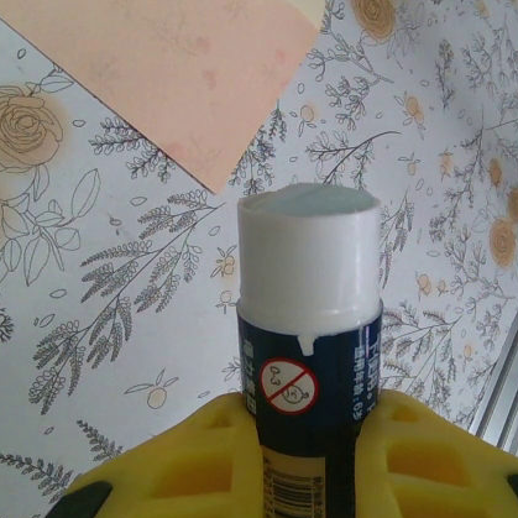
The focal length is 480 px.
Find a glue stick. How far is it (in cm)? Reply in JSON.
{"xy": [310, 309], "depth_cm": 7.1}
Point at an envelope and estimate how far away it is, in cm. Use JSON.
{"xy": [203, 33], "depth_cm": 21.9}
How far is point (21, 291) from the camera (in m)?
0.169
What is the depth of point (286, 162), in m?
0.248
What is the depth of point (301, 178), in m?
0.253
